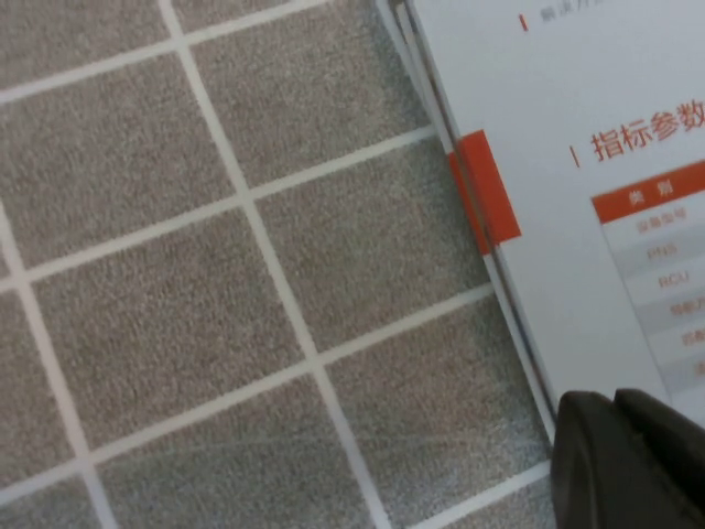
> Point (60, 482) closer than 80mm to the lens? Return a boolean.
False
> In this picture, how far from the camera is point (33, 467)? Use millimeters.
That's 151mm.
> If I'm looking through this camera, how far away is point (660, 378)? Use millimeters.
166mm from the camera.
